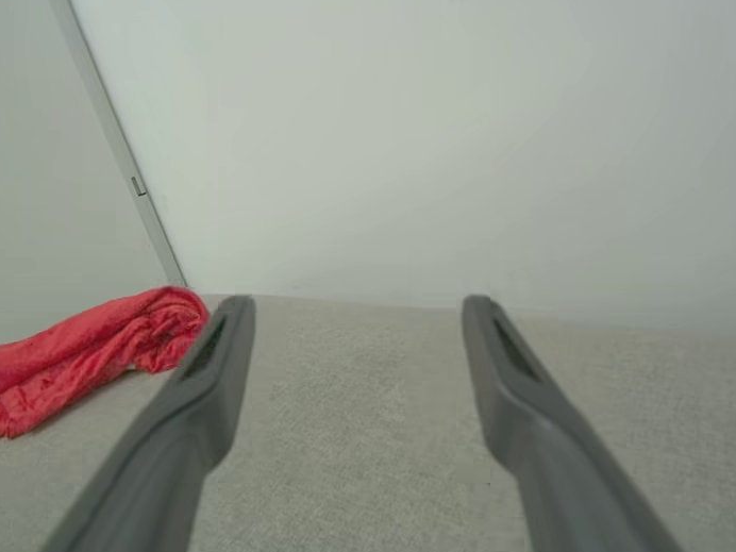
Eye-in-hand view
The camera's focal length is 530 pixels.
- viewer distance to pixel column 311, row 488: 28 cm
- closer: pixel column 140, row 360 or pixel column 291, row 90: pixel column 140, row 360
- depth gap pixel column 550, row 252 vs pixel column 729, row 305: 8 cm
